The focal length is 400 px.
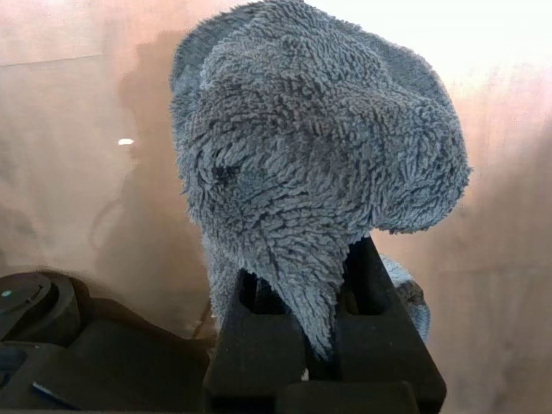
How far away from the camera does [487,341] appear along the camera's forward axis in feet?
1.916

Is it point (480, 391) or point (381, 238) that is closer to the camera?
point (381, 238)

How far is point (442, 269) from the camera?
0.534 metres

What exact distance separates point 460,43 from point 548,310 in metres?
0.398

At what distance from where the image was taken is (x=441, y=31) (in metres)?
0.411

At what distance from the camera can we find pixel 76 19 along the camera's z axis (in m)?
0.398

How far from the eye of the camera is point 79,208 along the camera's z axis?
487 millimetres

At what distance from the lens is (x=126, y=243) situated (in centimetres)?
50.6

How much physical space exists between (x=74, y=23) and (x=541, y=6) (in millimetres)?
478

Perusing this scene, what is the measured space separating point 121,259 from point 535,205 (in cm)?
53.2

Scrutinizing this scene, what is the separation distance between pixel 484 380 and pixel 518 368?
52mm

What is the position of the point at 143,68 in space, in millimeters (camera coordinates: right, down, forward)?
(-142, -147, 420)

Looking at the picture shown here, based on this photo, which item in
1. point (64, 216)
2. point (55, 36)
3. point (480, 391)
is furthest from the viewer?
point (480, 391)

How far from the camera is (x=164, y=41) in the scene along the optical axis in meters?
0.408

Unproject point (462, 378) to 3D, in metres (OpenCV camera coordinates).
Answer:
(0.287, 0.265, 0.613)

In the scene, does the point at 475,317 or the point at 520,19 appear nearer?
the point at 520,19

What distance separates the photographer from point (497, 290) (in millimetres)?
548
